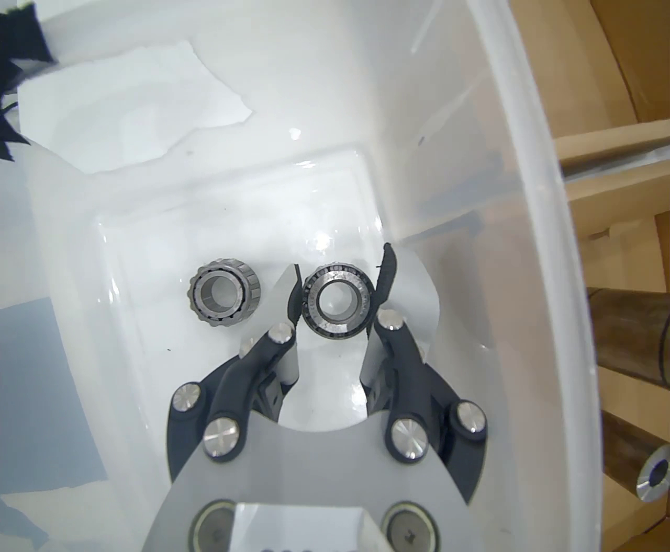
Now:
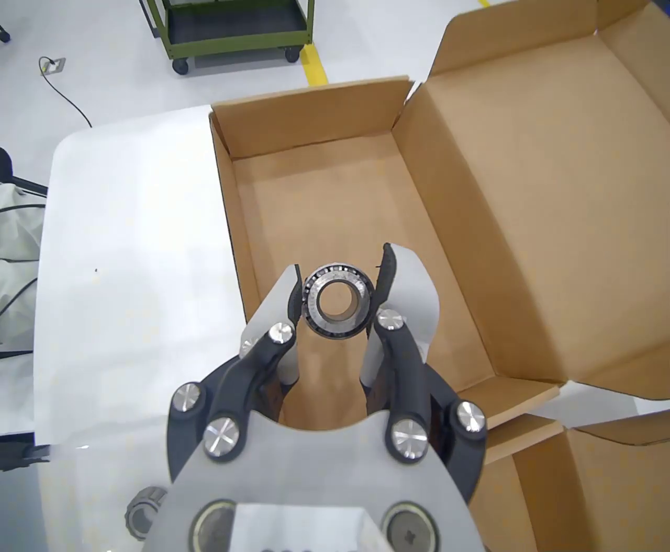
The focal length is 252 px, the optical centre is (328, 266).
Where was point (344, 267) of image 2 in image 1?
moved
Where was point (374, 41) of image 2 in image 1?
out of view
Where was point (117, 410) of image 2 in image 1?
[154, 163]
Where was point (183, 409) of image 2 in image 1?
on the gripper
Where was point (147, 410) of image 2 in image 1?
[200, 159]
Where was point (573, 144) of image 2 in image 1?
out of view
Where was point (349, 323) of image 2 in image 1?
moved
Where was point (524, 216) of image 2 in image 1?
out of view
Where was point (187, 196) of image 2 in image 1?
out of view
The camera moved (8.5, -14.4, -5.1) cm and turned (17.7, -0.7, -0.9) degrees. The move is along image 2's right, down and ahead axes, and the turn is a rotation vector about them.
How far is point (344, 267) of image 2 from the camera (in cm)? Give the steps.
Match in image 1: it moved, so can't triangulate
Depth by eye ≈ 12.0 cm
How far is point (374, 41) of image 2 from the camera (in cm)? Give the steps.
Match in image 1: out of view, so can't triangulate
Depth by eye ≈ 127.1 cm
